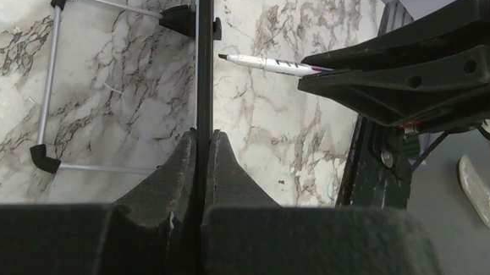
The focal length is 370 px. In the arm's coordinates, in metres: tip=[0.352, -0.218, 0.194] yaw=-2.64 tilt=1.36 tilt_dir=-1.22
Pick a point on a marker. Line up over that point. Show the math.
Marker: at (276, 66)
Spot straight below the gripper: (79, 199)
Error right in the image ≈ 0.091 m
Error up in the image ≈ 0.087 m
Image right, in the arm's axes = (cos(yaw), sin(yaw)) = (cos(-2.64), sin(-2.64)) = (-0.877, -0.481)
Image up, in the arm's axes = (-sin(yaw), cos(yaw)) = (0.481, -0.877)
Move = error right × image right + error up × image up = 0.091 × (-0.877, -0.481) + 0.087 × (0.481, -0.877) = (-0.038, -0.120) m
New position = tip + move = (0.352, -0.218) + (-0.038, -0.120) = (0.314, -0.338) m
Distance to move = √((-0.038)² + (-0.120)²) = 0.126 m
Lined up already (within 0.02 m)? 0.126 ≥ 0.02, so no
